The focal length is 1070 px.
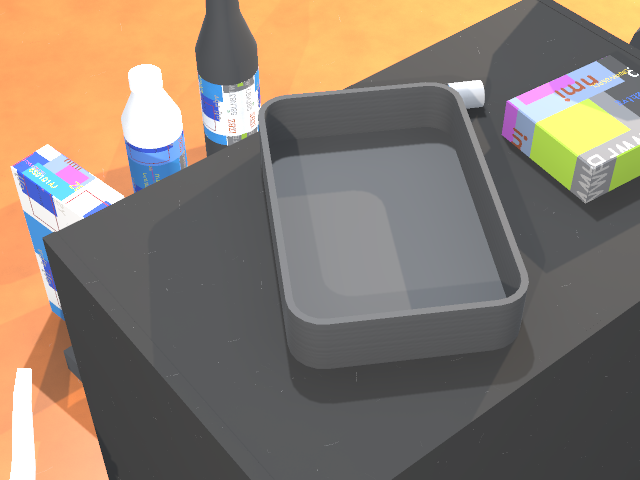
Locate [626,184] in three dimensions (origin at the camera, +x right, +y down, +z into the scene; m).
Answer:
(0.193, -0.035, 0.673)

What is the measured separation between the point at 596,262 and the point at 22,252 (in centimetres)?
60.4

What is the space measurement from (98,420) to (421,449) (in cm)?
30.8

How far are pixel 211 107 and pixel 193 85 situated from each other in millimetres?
175

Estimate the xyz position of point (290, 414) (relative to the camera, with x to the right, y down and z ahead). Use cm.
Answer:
(-1.5, 9.0, 55.1)

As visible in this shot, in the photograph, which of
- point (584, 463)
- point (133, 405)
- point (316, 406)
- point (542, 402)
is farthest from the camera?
point (584, 463)

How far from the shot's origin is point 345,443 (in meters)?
0.539

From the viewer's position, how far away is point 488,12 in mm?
1311

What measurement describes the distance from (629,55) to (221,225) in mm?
332

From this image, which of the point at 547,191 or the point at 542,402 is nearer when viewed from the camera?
the point at 542,402

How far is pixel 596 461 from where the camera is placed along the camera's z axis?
28.73 inches

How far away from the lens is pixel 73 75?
1228 mm

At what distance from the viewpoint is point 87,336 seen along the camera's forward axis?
667 millimetres

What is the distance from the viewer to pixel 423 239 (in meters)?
0.636

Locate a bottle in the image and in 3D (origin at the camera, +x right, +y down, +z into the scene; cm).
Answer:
[152,129], at (-15.3, -10.1, 97.5)

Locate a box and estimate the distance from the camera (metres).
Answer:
(581, 127), 0.667 metres

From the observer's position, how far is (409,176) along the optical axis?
2.216ft

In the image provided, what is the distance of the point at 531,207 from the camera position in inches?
25.94

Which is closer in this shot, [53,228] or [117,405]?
[117,405]
